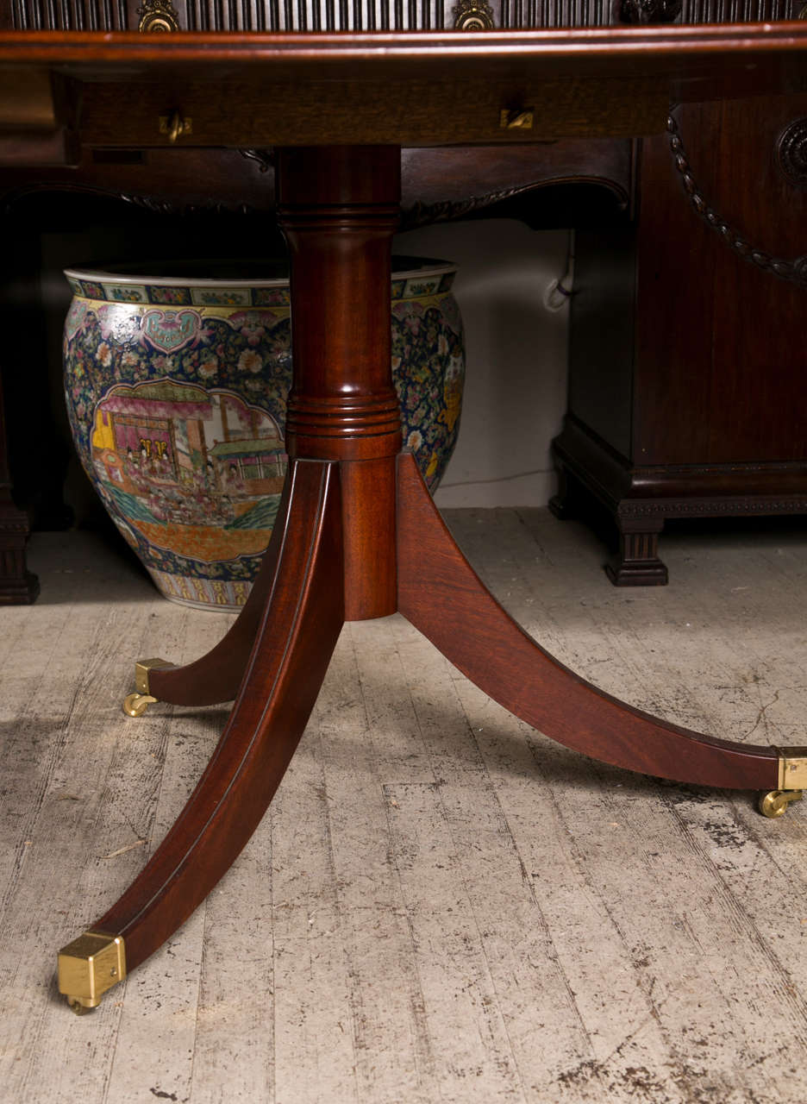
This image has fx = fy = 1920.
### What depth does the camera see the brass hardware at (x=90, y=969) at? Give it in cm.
I'd say 152.6 centimetres.

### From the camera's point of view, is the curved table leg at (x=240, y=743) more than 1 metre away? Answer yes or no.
yes

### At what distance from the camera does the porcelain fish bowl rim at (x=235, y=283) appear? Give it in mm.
2292 millimetres, roughly.

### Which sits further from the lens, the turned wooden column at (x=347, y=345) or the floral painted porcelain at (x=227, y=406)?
That would be the floral painted porcelain.

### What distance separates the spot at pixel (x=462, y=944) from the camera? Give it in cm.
Roughly 162.9 centimetres.

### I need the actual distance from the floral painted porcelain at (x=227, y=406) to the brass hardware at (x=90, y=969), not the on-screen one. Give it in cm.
95.3 centimetres or so.

